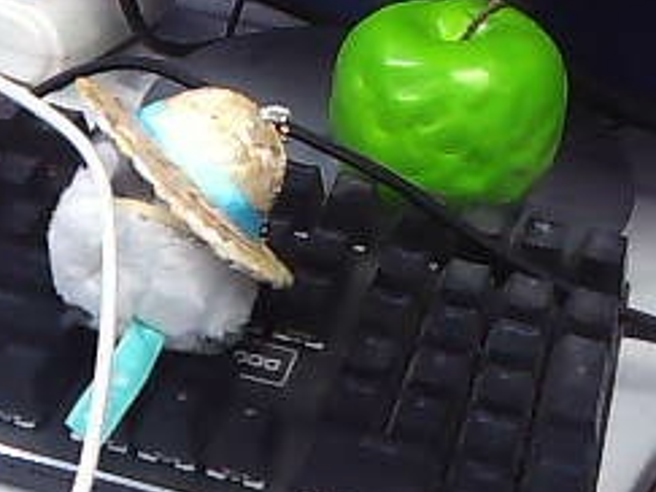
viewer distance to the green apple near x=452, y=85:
38.9 centimeters.
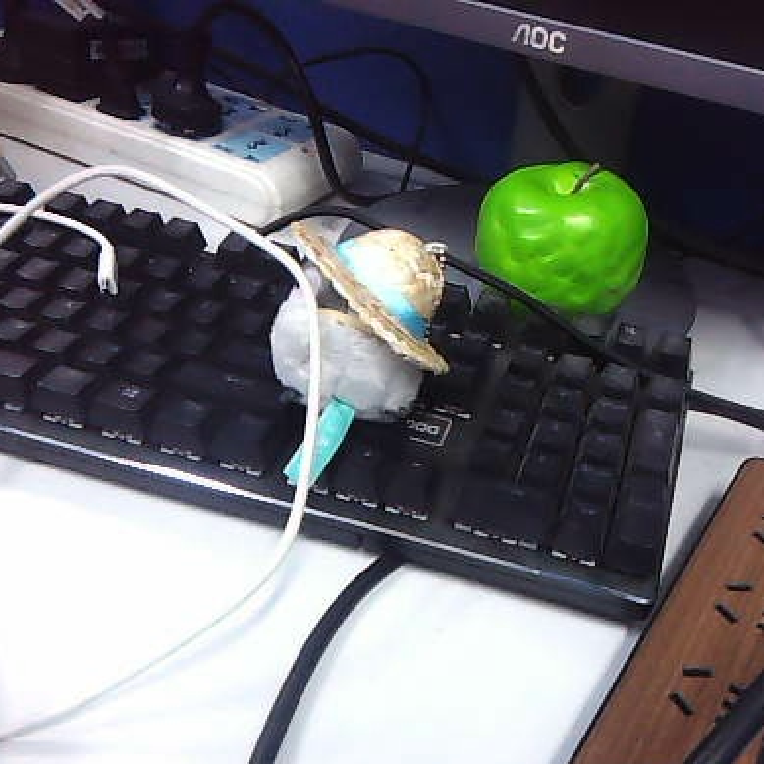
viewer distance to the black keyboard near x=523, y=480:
31.9 centimeters.
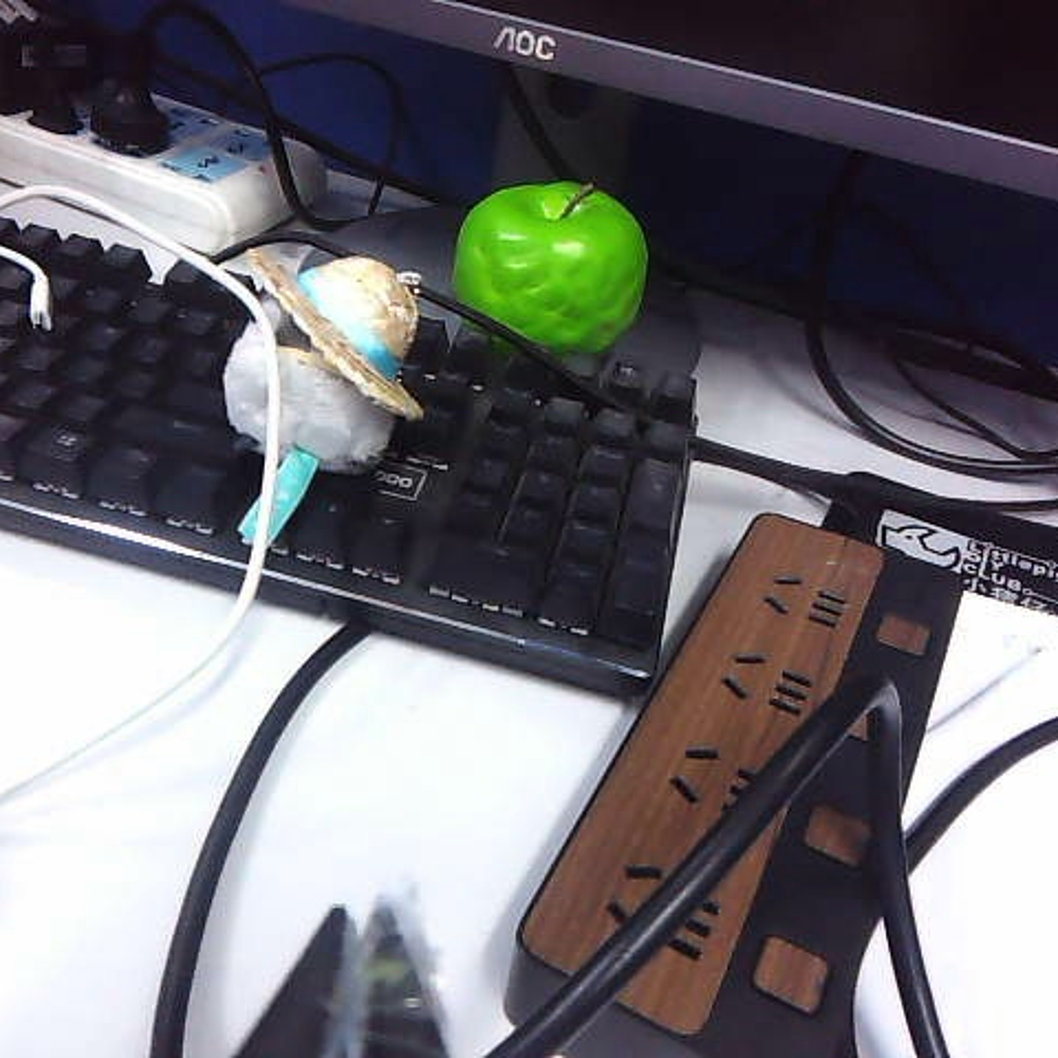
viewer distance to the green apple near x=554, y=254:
38.9 centimeters.
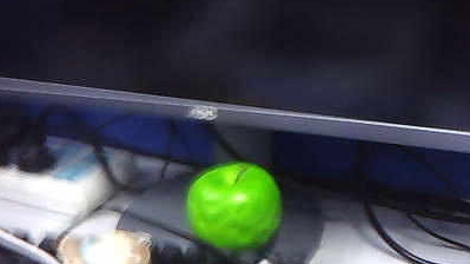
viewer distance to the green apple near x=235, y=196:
43.3 centimeters.
